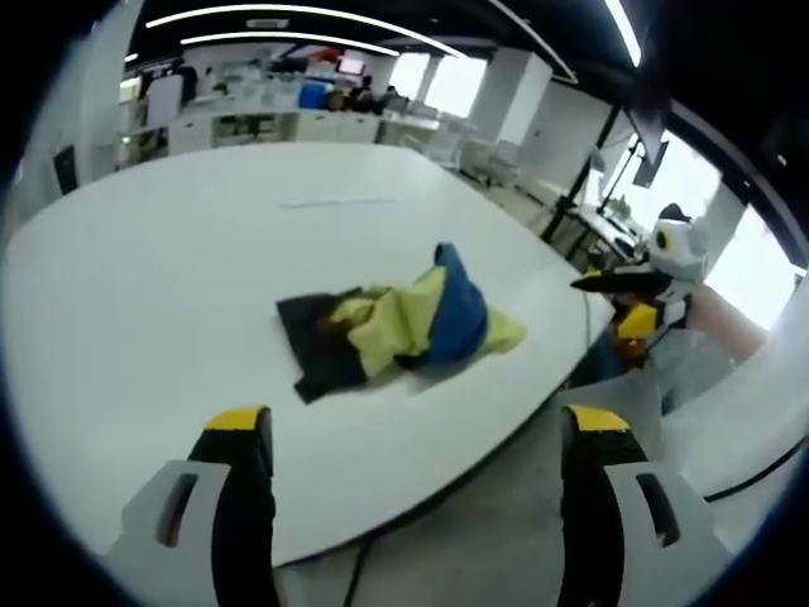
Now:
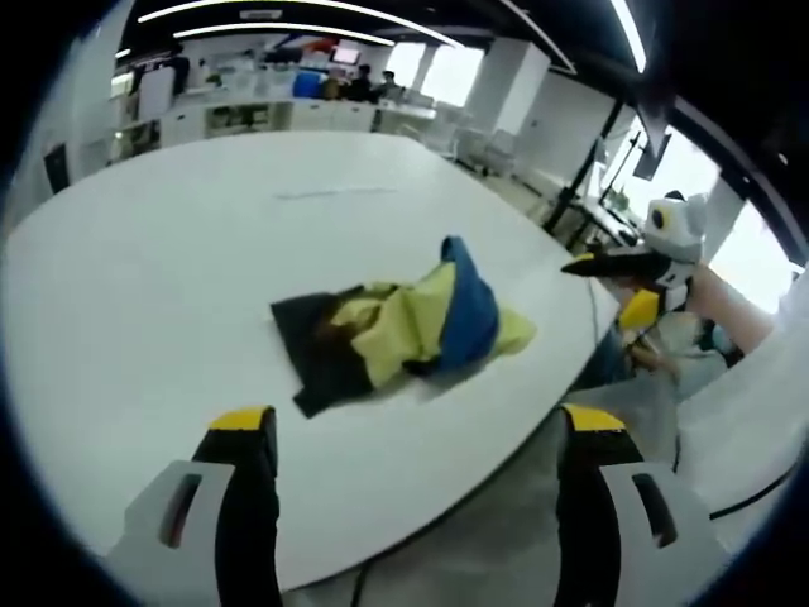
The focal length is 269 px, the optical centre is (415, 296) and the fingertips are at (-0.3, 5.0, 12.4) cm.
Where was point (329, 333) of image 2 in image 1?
[329, 328]
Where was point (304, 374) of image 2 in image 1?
[304, 364]
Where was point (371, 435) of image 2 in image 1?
[363, 421]
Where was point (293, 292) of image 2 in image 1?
[297, 292]
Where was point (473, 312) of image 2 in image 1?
[461, 312]
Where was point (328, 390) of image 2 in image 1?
[326, 378]
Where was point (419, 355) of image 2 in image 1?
[409, 350]
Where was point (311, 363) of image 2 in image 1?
[311, 353]
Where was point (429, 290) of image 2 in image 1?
[419, 290]
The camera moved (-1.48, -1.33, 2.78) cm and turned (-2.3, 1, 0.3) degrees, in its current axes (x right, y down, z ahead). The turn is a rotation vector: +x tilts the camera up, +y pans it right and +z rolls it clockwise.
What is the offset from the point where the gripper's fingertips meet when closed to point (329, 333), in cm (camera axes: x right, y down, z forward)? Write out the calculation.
Match in image 1: (329, 328)
Lens distortion: small
With the camera's turn undone = (329, 328) rotated by (2.3, -1, -0.3) degrees = (324, 318)
Parallax in y = 318 - 333 = -15 px
Pixels from centre = 318 - 296 = 22 px
Depth = (focal length * move down - pixels from centre * move ahead) / parallax = (269 * (-1.33) - 22 * 2.78) / (-15) = (-357.77 - 61.16) / (-15) = -418.93 / (-15) = 27.9 cm
Right of the camera ≈ -9.3 cm
Down from the camera ≈ 4.0 cm
From the fingertips = (right, down, depth) - fingertips = (-9.3, 4.0, 27.9) - (-0.3, 5.0, 12.4) = (-9.0, -1.0, 15.5) cm
Would closing now pinch that exact spot? no
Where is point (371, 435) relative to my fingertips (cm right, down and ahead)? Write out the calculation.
Match in image 1: (363, 421)
Lens distortion: too large to triangulate
Depth ≈ 23.3 cm
Right of the camera ≈ -4.3 cm
Down from the camera ≈ 13.4 cm
From the fingertips = (right, down, depth) - fingertips = (-4.3, 13.4, 23.3) - (-0.3, 5.0, 12.4) = (-4.0, 8.4, 10.9) cm
Would closing now pinch that exact spot? no
